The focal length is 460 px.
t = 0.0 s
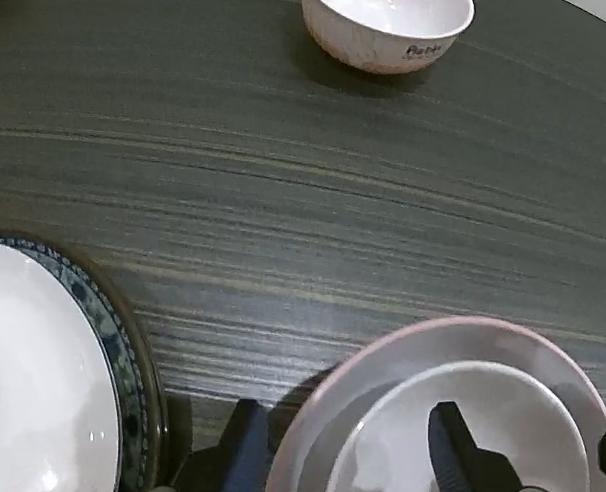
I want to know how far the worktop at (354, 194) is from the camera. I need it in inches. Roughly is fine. Approx. 9 in
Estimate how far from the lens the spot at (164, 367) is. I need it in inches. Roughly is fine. Approx. 8 in
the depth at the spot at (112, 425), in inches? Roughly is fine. Approx. 6 in
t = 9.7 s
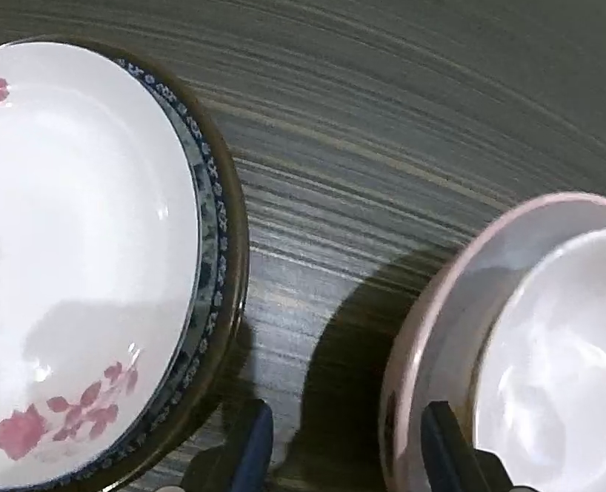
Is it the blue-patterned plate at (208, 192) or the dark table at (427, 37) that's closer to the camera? The blue-patterned plate
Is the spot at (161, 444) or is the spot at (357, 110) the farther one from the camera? The spot at (357, 110)
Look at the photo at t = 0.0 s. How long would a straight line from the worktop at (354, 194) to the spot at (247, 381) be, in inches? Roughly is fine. Approx. 4 in
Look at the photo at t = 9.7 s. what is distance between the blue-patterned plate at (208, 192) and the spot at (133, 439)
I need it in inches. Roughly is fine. Approx. 3 in
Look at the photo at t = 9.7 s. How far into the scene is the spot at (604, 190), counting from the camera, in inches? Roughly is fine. Approx. 9 in
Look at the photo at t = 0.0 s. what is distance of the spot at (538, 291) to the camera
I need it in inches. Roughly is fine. Approx. 9 in
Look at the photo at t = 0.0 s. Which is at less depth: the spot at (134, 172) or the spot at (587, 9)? The spot at (134, 172)
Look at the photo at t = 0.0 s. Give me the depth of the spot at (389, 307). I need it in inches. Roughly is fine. Approx. 9 in
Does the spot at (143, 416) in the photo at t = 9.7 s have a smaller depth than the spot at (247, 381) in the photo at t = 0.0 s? Yes
